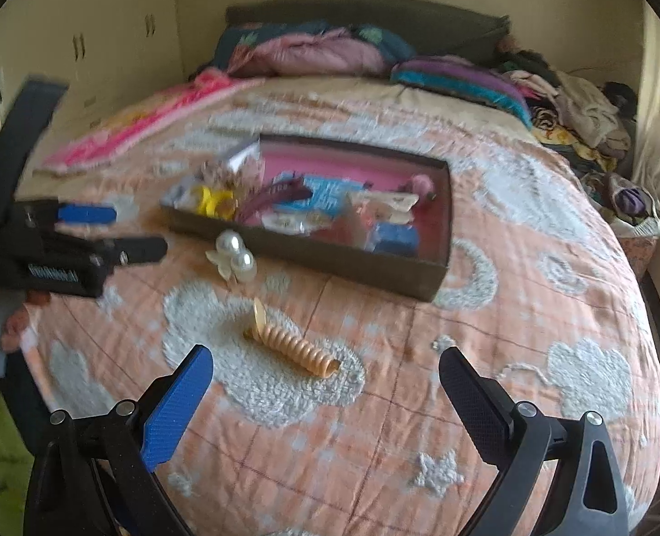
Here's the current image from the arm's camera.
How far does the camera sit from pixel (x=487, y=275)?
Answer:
241mm
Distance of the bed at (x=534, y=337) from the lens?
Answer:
195mm
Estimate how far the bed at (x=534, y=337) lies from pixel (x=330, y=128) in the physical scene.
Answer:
505mm
